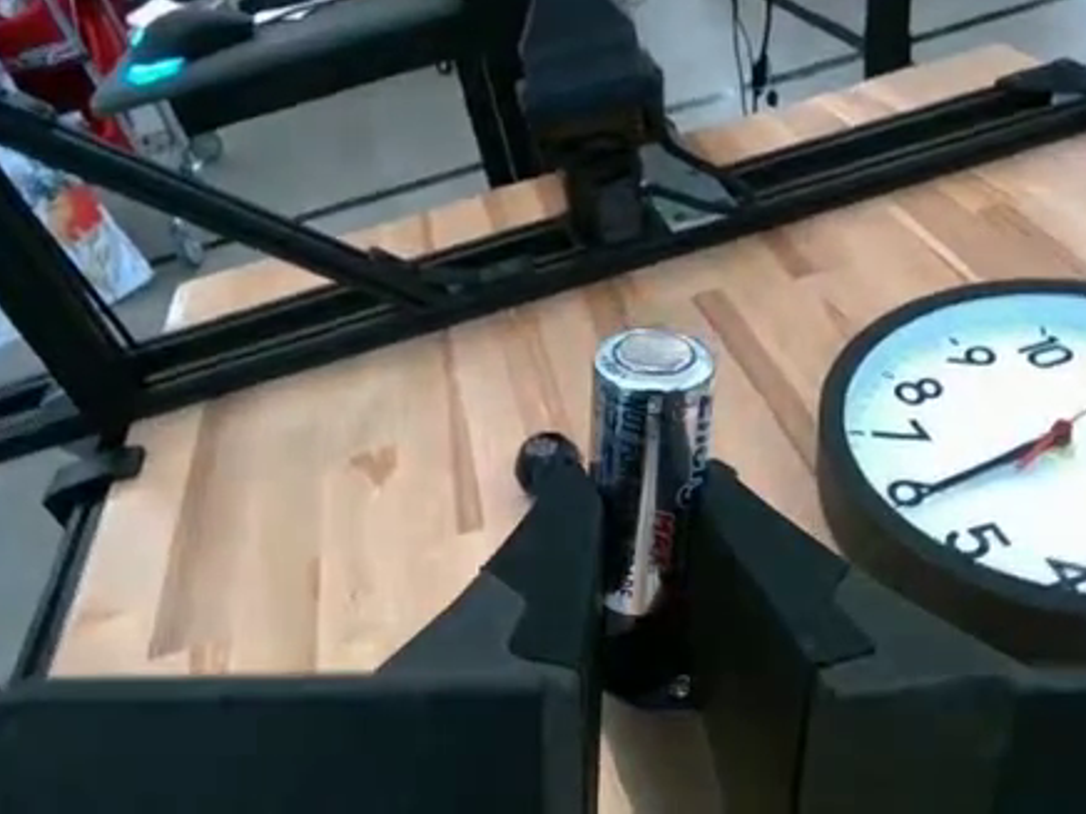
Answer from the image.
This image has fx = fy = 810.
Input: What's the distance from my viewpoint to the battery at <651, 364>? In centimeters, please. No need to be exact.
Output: 10 cm
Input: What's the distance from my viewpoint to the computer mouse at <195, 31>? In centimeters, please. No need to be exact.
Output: 79 cm
